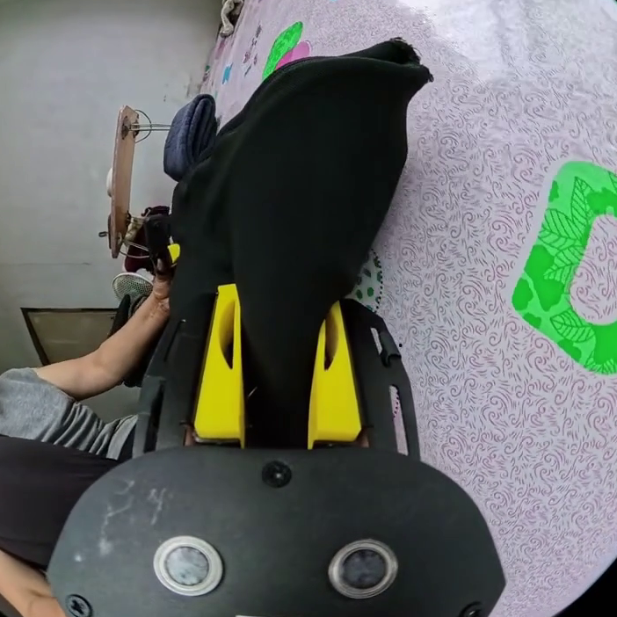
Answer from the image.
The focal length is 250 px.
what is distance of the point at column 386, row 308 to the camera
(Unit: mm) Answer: About 474 millimetres.
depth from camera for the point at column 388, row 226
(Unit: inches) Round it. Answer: About 17 inches.
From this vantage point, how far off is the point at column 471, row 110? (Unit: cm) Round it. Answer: About 26 centimetres.
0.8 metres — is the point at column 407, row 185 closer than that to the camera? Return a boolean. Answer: True
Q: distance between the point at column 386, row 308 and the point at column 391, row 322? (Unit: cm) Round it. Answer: About 3 centimetres.
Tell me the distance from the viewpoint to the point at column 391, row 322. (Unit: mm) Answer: About 466 millimetres.
